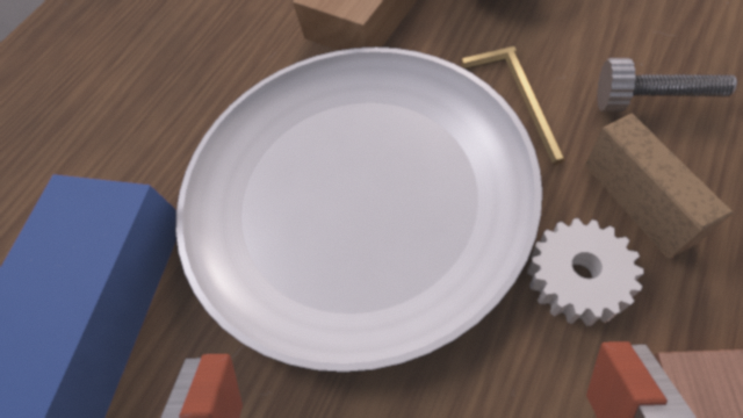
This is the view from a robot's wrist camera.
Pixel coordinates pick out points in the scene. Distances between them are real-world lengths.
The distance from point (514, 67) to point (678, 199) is 106 millimetres.
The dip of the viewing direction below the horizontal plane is 61 degrees.
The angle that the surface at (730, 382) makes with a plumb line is 90 degrees.
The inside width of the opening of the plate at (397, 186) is 158 millimetres.
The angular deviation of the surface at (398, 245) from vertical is 90 degrees.
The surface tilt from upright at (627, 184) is 0 degrees.
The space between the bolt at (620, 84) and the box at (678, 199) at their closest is 18 millimetres.
